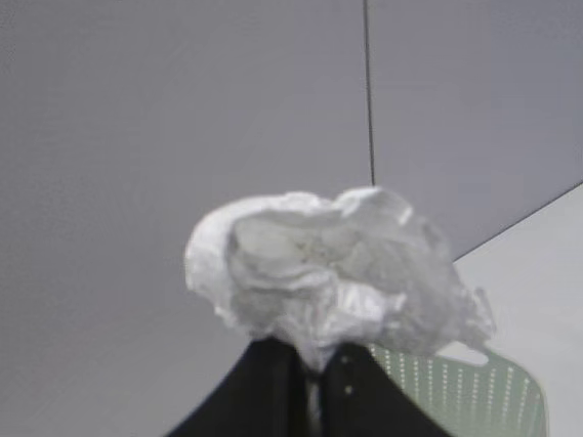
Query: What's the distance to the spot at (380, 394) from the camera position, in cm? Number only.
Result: 8.0
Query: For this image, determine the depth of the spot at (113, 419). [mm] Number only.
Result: 426
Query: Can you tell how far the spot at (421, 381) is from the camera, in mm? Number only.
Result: 392
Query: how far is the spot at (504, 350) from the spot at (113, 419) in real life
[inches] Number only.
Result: 13.7
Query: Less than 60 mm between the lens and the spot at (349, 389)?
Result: Nope
